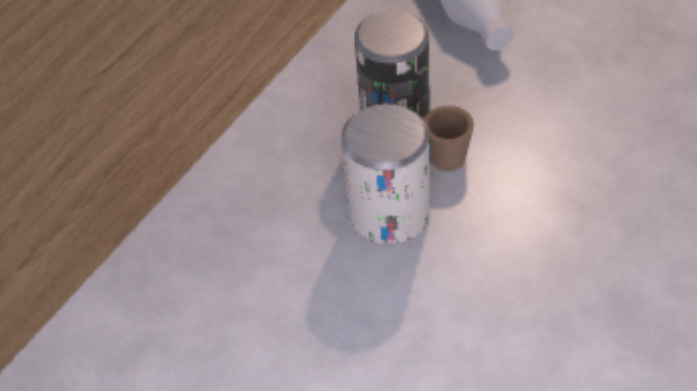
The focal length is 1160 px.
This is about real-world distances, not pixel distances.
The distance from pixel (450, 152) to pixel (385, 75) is 4 inches.
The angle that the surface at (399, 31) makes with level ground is 0 degrees.
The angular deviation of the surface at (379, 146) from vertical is 90 degrees.
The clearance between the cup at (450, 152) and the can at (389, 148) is 1 inch.
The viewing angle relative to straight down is 40 degrees.
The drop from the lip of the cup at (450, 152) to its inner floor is 2 inches.
